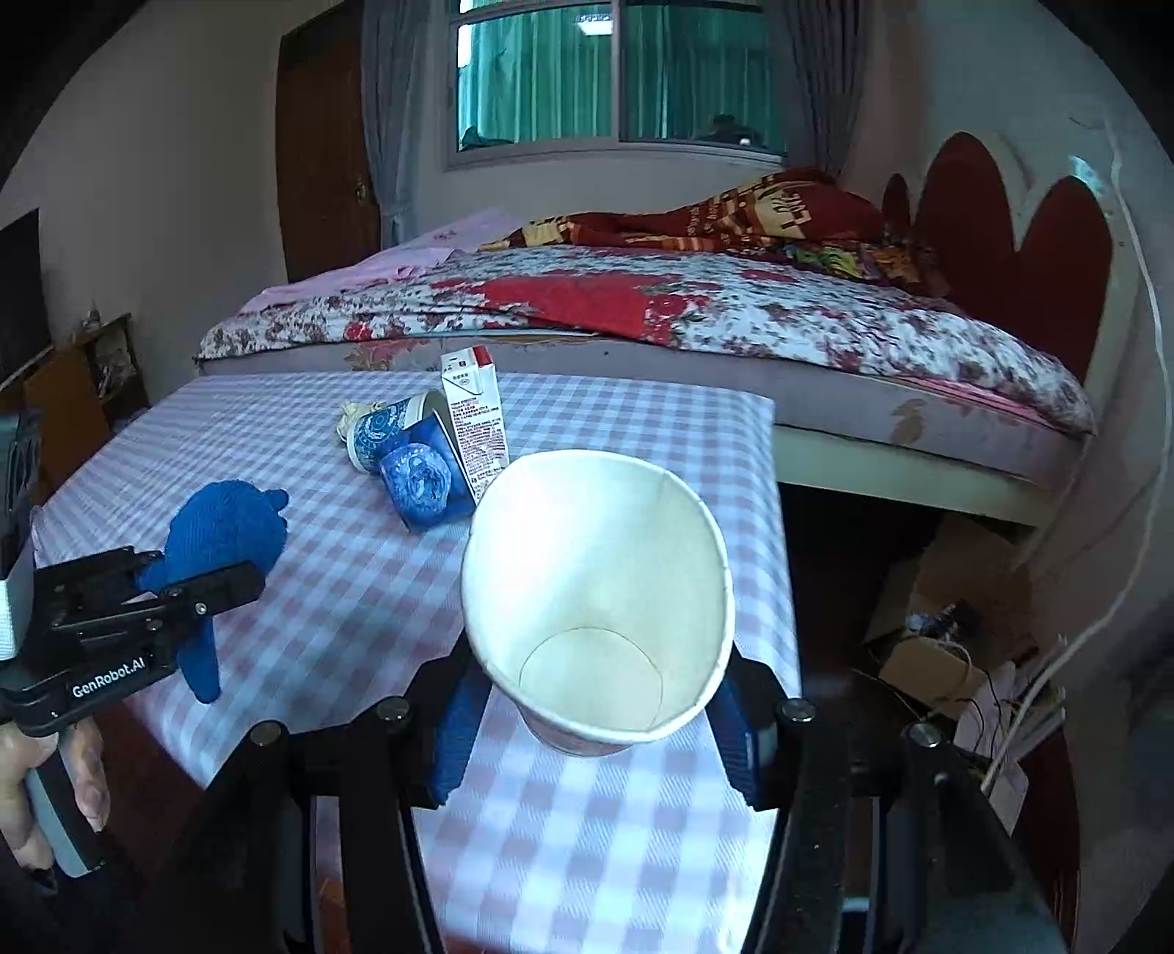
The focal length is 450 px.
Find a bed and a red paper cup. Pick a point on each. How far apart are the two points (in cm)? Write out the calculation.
Bed: pixel (660, 309), depth ≈ 56.6 cm
Red paper cup: pixel (602, 587), depth ≈ 12.9 cm
Gap across the image ≈ 30.3 cm
Depth gap = 56.6 - 12.9 = 43.7 cm
Distance = sqrt(gap across the image^2 + depth gap^2) = sqrt(30.3^2 + 43.7^2) = 53.2 cm
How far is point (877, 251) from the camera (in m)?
0.947
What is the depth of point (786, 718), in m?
0.072
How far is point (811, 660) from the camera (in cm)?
68.8
